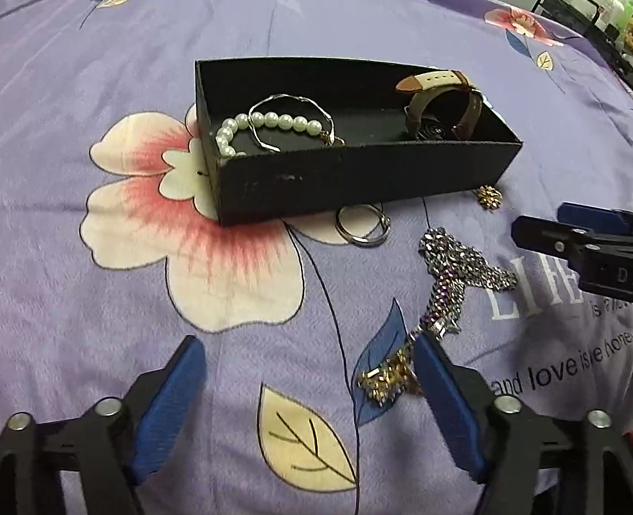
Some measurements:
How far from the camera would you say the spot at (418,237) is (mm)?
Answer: 190 millimeters
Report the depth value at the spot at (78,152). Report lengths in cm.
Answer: 17 centimeters
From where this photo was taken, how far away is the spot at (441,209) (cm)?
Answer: 21 centimeters
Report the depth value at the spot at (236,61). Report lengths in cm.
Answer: 18 centimeters
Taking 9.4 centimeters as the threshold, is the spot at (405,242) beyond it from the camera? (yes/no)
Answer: yes
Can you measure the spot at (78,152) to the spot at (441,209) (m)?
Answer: 0.23 meters
